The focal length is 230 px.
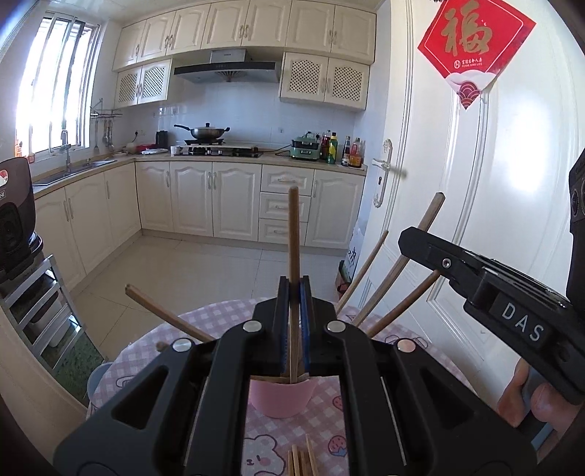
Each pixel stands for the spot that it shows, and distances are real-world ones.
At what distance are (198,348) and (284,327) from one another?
1.32 inches

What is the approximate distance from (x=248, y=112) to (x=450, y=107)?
194.3cm

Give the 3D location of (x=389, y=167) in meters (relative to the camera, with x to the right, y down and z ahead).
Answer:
(0.318, -0.193, 0.694)

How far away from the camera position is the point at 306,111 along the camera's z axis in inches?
77.59

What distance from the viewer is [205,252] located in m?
1.787

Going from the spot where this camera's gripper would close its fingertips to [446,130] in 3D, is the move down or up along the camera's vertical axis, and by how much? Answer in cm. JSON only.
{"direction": "up", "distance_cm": 27.1}

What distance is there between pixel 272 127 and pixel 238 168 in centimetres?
66.1

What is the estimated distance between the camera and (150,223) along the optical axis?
1858mm

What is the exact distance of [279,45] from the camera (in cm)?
140.1

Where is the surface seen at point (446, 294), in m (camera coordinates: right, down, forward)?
(0.371, 0.168, 0.441)

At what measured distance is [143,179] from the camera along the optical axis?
1.676 m

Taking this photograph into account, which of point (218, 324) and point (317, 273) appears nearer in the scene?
point (218, 324)

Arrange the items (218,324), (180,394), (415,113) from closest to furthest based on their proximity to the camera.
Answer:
1. (180,394)
2. (218,324)
3. (415,113)

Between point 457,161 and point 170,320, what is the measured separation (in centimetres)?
58.2

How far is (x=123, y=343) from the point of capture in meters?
0.822

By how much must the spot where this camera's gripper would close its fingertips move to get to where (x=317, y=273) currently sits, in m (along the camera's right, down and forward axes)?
(0.177, 0.327, 1.557)

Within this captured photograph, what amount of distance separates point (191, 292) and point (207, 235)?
2.268 ft

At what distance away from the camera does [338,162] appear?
186.1 centimetres

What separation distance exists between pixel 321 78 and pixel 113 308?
2.314 metres

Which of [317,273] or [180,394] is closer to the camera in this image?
[180,394]

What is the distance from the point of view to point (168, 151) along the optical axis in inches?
72.74

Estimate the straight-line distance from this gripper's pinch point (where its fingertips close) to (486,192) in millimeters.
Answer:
460

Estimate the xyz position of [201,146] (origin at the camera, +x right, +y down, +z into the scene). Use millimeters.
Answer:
(-791, -672, 1721)

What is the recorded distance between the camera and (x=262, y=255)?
186.6 centimetres

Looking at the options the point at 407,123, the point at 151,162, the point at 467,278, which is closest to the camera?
the point at 467,278

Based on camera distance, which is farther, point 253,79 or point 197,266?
point 253,79

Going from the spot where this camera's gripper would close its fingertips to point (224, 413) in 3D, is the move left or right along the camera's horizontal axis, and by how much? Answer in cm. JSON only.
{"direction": "left", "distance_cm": 1.7}
